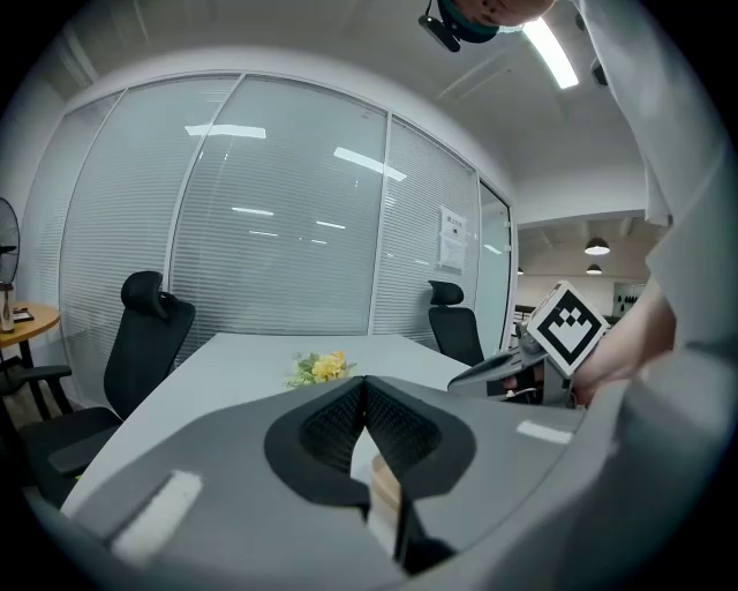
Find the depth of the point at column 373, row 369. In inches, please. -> 22.1
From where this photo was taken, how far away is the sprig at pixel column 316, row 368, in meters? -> 0.390
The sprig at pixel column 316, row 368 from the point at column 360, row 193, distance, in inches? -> 37.3
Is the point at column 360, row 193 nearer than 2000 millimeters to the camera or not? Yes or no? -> yes
